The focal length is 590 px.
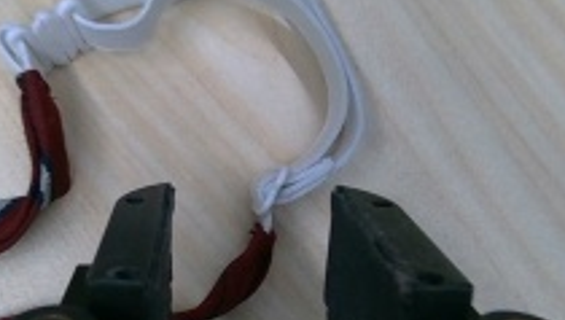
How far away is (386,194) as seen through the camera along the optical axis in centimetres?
14.0

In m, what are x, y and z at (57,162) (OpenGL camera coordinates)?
(-0.050, -0.001, -0.125)

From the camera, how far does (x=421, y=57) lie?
0.145 meters

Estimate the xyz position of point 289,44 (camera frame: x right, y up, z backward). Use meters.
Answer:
(0.001, 0.027, -0.140)

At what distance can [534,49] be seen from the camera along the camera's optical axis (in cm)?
14.9

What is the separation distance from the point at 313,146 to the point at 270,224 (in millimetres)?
21

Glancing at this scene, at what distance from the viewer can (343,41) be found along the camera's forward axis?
14.2cm

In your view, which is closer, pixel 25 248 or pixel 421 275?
pixel 421 275

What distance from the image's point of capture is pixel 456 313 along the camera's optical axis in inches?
2.92

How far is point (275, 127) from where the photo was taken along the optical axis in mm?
137

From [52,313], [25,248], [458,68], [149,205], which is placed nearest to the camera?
[52,313]

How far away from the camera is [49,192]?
124 mm

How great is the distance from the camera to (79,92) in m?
0.130

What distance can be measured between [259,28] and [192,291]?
6.3cm

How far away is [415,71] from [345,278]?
6.6 centimetres

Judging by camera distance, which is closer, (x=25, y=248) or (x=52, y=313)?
(x=52, y=313)

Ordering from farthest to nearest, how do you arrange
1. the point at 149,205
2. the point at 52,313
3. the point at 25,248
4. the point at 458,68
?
the point at 458,68 → the point at 25,248 → the point at 149,205 → the point at 52,313

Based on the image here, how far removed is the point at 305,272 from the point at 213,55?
0.055 metres

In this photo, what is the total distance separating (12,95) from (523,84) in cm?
11.9

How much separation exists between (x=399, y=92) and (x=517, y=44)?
3.1 centimetres

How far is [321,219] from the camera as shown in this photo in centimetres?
13.7

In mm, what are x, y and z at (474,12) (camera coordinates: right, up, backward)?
(44, 35, -148)

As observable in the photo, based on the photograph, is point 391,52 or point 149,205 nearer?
point 149,205
